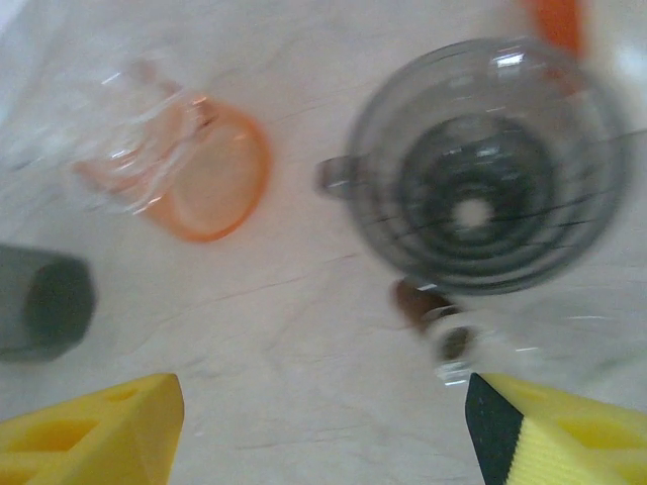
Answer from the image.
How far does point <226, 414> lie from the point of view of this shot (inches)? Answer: about 10 in
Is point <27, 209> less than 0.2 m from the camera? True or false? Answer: false
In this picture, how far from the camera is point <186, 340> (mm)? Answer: about 288 mm
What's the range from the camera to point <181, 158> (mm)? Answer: about 209 mm
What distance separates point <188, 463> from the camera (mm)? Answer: about 269 mm
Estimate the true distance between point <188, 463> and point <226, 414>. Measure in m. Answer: about 0.04 m
